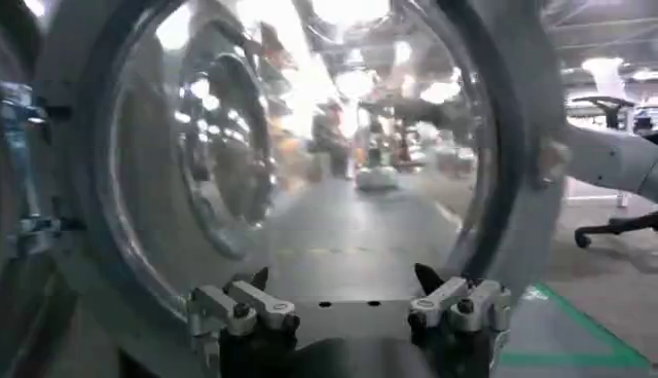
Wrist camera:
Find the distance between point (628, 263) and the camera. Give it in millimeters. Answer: ~1460 millimeters
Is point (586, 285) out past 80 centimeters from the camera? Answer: yes
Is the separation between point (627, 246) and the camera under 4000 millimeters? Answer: yes
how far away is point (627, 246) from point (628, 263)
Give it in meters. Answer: ~0.303 meters
